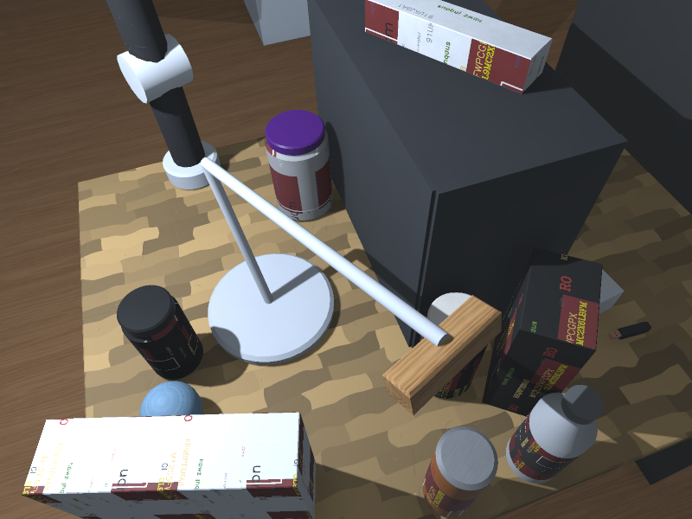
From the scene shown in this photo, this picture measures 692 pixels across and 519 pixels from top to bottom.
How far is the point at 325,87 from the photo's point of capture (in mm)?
677

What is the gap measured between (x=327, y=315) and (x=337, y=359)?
0.058 m

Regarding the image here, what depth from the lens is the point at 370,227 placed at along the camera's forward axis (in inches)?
25.73

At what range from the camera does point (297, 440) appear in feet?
1.353

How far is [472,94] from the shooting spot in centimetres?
48.3

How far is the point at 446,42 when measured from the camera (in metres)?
0.497

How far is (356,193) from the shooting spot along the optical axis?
67.6 cm

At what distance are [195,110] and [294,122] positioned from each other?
140.8cm

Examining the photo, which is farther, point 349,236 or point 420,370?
point 349,236

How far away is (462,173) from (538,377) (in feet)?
0.744

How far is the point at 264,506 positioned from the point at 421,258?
269 millimetres

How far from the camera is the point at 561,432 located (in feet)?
1.440

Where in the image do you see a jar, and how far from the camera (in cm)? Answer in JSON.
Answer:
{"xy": [299, 163], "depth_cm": 67.0}

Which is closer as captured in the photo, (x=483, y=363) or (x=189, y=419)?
(x=189, y=419)

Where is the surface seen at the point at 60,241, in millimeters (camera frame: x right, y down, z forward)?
(-892, -55, 1569)

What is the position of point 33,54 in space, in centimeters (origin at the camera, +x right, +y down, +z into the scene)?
(-137.2, -89.8, 220.5)

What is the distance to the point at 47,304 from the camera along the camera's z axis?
4.703 ft

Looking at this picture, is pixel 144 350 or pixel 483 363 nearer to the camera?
pixel 144 350
